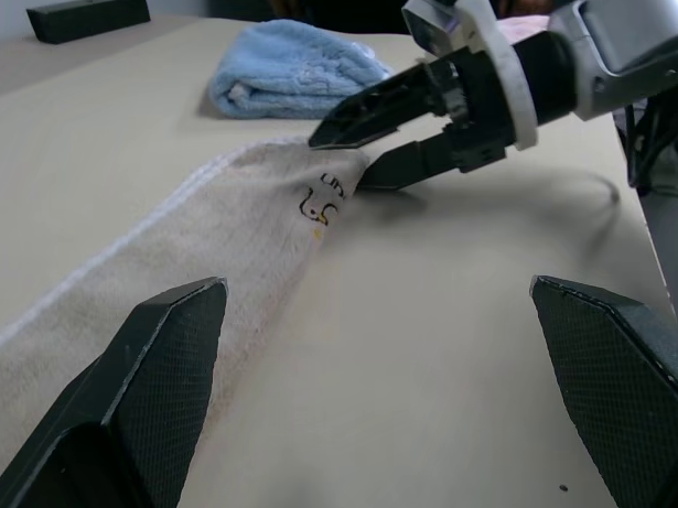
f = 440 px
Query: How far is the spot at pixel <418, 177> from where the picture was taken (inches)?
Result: The depth is 10.8 inches.
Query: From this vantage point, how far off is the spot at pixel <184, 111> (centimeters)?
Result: Around 40.3 centimeters.
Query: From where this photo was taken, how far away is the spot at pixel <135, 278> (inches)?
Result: About 8.5 inches.
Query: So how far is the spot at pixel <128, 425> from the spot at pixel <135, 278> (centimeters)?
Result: It's about 17.3 centimeters.
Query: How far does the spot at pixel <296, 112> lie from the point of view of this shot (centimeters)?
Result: I'd estimate 39.2 centimeters.
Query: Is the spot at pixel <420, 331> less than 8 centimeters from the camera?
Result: nope
